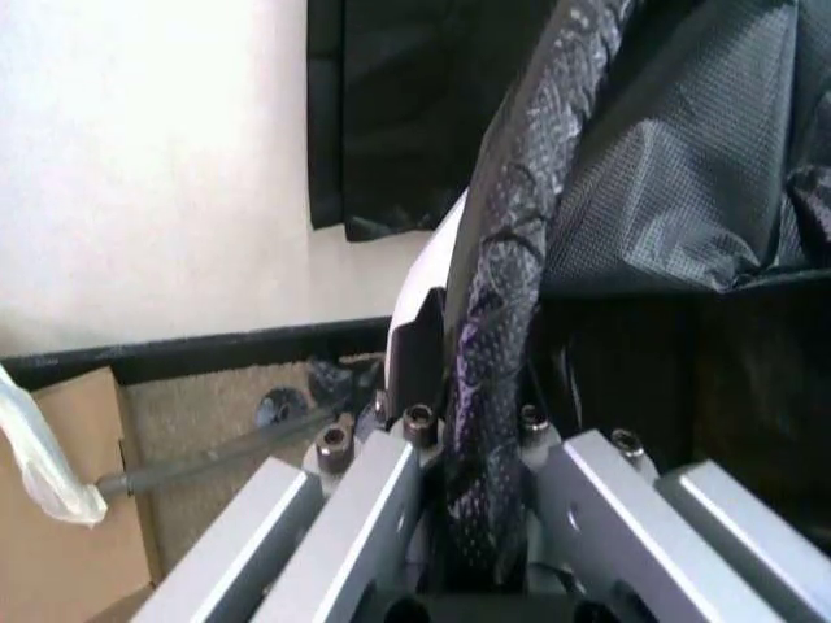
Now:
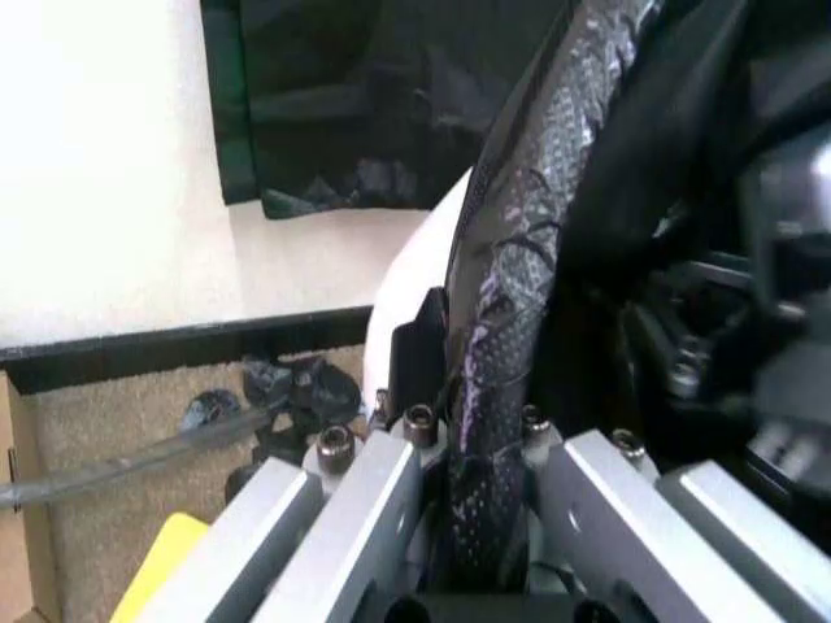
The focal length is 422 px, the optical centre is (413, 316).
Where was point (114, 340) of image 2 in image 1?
[198, 341]
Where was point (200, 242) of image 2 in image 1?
[280, 255]
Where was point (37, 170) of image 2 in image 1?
[150, 196]
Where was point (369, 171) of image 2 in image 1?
[439, 199]
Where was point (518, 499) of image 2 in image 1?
on the gripper
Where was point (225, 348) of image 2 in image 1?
[292, 349]
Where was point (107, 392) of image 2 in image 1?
[189, 387]
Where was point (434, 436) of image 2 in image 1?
on the gripper
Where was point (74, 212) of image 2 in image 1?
[176, 230]
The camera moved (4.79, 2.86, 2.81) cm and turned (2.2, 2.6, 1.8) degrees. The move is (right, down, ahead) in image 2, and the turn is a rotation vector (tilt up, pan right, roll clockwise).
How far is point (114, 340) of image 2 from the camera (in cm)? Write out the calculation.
Same point in image 1: (198, 341)
Lens distortion: small
Corrected for the turn = (198, 341) rotated by (-2.2, -2.6, -1.8) degrees = (174, 365)
Shift in x = 174 - 114 = 60 px
Pixels from centre = 174 - 413 = -239 px
Depth = (focal length · move right - pixels from centre · move ahead) / shift = (422 · 4.79 - (-239) · 2.81) / 60 = (2021.38 - (-671.59)) / 60 = 2692.97 / 60 = 44.9 cm
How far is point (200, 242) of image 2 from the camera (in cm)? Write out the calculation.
Same point in image 1: (280, 255)
Lens distortion: small, but non-square pixels can throw off triangulation
Depth by eye ≈ 41.9 cm
